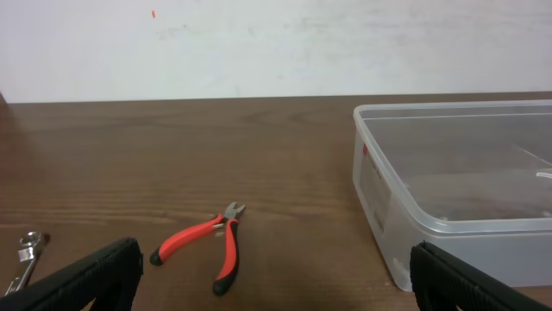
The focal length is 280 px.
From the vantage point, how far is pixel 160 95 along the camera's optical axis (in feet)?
1.928

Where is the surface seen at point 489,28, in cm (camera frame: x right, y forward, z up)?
(40.4, 52.9, 24.3)

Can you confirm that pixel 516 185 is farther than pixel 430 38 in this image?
No

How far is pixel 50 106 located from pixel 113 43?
193 millimetres

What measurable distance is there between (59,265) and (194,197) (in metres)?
0.144

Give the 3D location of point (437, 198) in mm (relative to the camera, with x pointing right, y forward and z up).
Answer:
(192, 335, -51)

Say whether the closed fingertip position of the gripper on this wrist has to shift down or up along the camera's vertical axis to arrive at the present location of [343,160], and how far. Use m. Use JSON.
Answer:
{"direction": "up", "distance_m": 0.028}

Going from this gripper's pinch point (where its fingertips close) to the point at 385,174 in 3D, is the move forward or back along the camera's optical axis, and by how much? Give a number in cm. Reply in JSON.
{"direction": "forward", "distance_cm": 13.1}

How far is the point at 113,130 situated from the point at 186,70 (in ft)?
0.589

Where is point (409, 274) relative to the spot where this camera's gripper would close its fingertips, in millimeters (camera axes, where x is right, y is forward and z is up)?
(108, 133, -63)

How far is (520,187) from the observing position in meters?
0.351

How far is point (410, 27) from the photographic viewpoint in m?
0.524

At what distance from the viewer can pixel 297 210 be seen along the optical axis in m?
0.326

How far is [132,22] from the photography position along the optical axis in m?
0.508

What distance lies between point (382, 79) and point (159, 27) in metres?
0.448

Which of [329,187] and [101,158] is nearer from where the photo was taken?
[329,187]

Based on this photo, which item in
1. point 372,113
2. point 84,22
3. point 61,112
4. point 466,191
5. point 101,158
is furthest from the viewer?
point 61,112

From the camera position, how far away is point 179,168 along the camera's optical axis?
15.51 inches

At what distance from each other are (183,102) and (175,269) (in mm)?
396

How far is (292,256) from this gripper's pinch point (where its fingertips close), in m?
0.192

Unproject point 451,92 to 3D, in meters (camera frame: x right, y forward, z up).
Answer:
(0.374, 0.600, 0.138)

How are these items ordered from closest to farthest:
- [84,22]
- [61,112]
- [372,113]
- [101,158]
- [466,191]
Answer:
[372,113] → [466,191] → [101,158] → [84,22] → [61,112]

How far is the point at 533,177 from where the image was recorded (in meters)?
0.366

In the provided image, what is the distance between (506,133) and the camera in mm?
363

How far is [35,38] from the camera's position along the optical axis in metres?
0.520

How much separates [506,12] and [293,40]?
0.398m

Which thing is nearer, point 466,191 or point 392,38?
point 466,191
